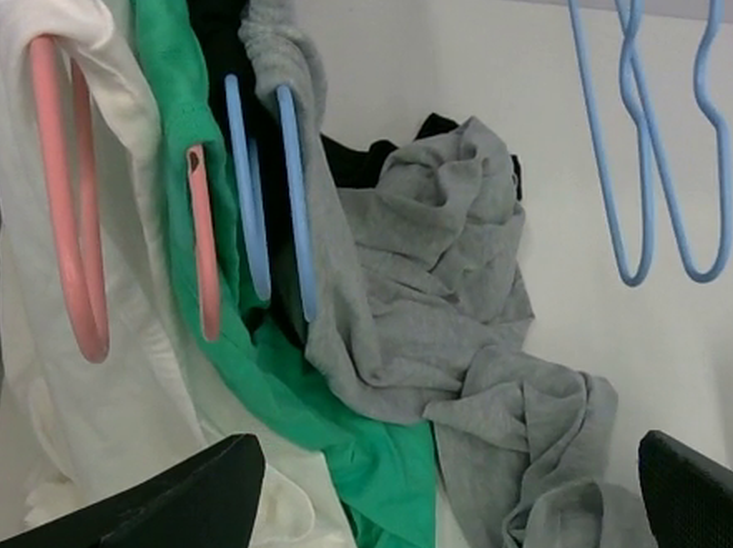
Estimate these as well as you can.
If one sentence says the white garment near (117, 420) is not left of centre and another says the white garment near (117, 420) is not right of centre, which sentence is correct, the first or the second? the second
To hold on to the grey garment near (529, 422) for as long as possible while panning, which way should the camera go, left or right? right
